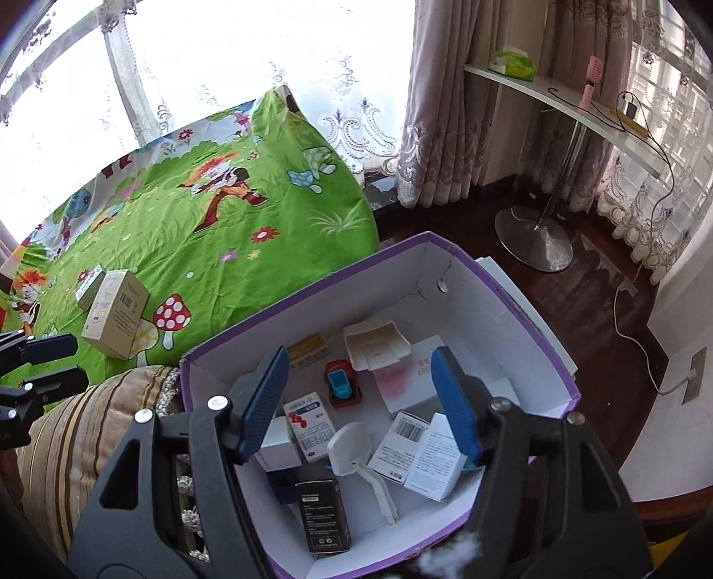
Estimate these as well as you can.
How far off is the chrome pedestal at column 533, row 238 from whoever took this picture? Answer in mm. About 1085 millimetres
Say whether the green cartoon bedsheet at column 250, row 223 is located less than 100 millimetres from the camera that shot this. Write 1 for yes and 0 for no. 0
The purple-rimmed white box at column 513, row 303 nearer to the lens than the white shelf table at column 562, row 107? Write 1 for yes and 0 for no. 1
